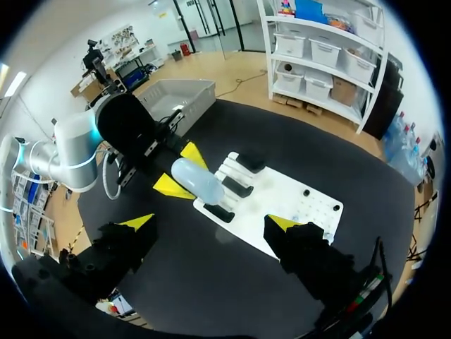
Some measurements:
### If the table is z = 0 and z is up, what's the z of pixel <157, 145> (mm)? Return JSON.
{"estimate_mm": 169}

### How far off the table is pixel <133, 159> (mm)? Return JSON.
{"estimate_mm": 178}

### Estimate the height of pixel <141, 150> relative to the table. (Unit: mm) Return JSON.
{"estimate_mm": 178}

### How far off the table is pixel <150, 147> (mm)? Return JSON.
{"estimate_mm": 174}

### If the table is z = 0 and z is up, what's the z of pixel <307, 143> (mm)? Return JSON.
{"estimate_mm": 0}

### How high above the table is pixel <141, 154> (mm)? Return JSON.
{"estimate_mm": 176}

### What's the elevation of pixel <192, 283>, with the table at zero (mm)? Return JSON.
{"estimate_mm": 0}

